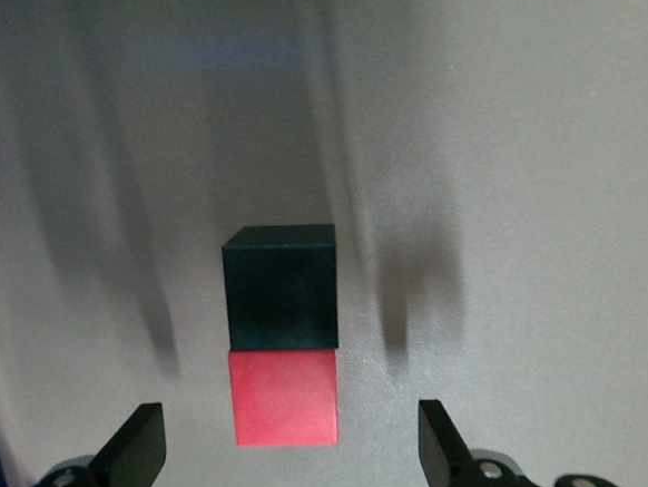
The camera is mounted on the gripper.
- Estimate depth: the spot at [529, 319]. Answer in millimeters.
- 167 mm.
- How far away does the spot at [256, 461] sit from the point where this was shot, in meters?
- 0.183 m.
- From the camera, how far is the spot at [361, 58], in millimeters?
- 149 mm.
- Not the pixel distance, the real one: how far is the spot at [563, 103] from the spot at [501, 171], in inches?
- 1.2 in.
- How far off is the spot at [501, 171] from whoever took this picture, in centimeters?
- 15.5 cm.
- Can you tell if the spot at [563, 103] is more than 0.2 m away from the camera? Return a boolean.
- False
